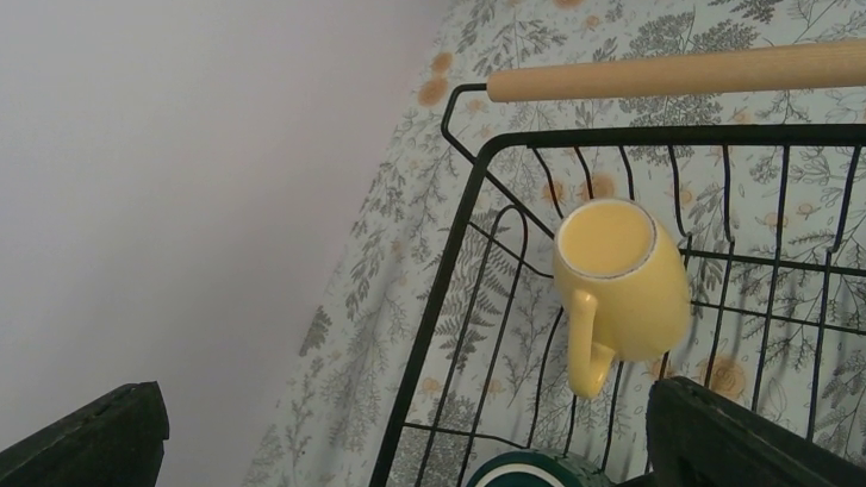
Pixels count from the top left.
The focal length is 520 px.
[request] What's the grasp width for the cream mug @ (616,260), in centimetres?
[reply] Maybe 7.5 centimetres.
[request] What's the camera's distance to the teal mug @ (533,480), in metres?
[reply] The depth is 0.289 metres.
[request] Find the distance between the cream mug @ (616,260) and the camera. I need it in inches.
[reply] I'd estimate 11.3 inches.
